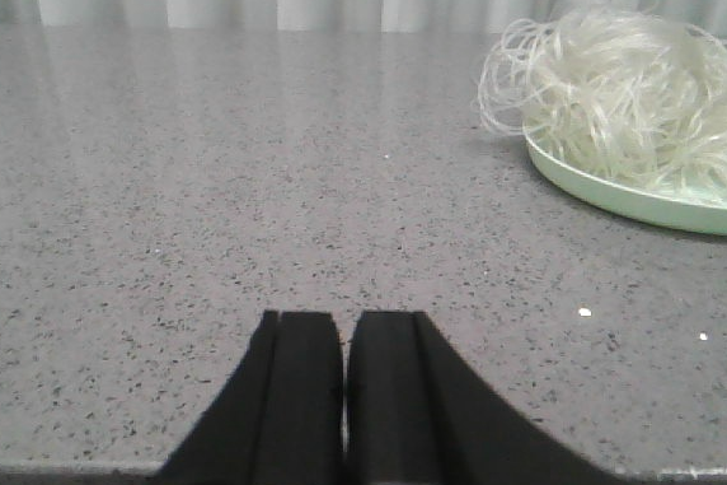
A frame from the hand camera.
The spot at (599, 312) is 0.0 cm above the work surface.
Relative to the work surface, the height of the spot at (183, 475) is 9.4 cm.
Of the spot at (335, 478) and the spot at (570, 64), the spot at (570, 64) is lower.
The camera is 15.2 cm above the work surface.
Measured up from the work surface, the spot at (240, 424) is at 9.1 cm.
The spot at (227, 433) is 9.2 cm above the work surface.
